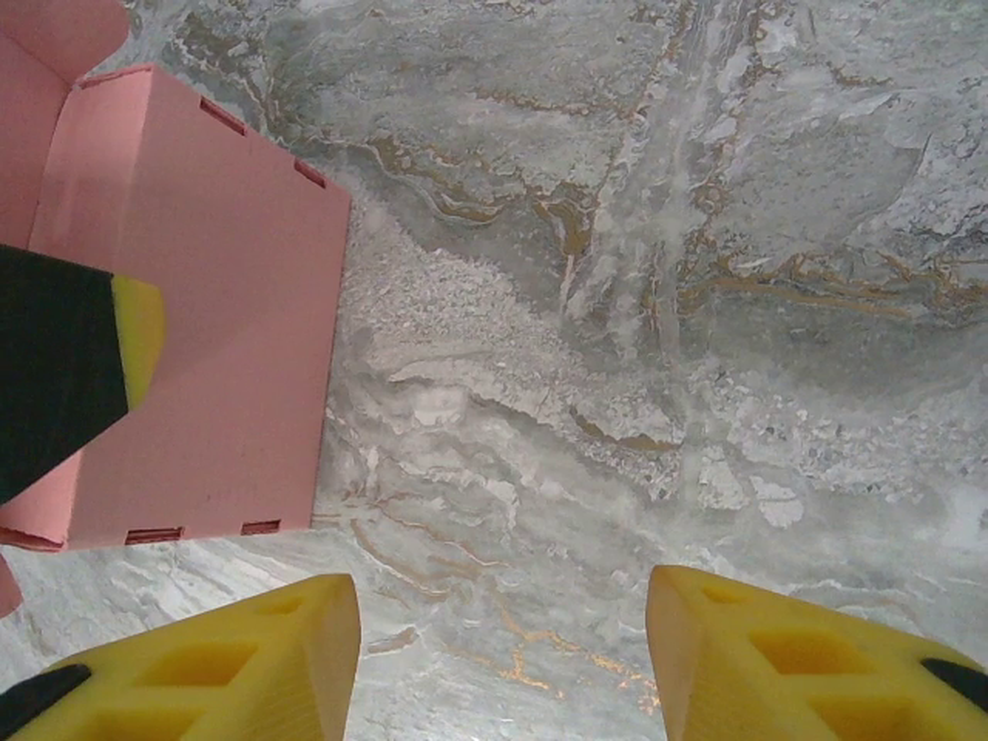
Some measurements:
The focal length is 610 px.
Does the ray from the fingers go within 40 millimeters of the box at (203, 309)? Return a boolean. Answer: false
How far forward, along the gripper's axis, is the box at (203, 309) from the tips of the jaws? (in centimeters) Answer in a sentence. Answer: The forward distance from the fingertips along the gripper's pointing direction to the box at (203, 309) is 12.7 centimeters.
